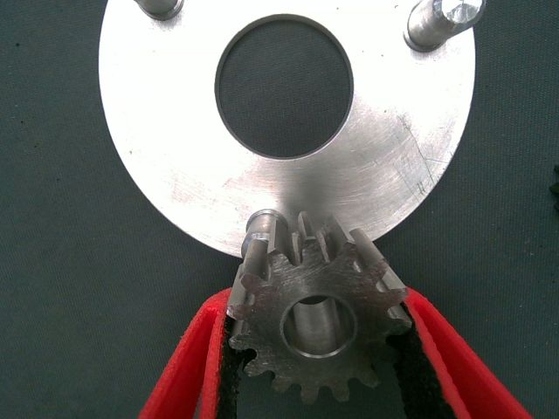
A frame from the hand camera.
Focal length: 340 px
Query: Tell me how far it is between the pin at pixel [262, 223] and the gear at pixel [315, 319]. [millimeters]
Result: 51 mm.
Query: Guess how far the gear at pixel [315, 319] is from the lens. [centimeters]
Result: 8.4 cm.
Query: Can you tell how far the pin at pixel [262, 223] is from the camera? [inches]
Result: 5.0 in.
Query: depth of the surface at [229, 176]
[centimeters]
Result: 13.3 cm.
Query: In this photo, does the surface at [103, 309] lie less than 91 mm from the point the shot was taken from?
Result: No.
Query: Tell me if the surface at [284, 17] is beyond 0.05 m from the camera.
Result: Yes.
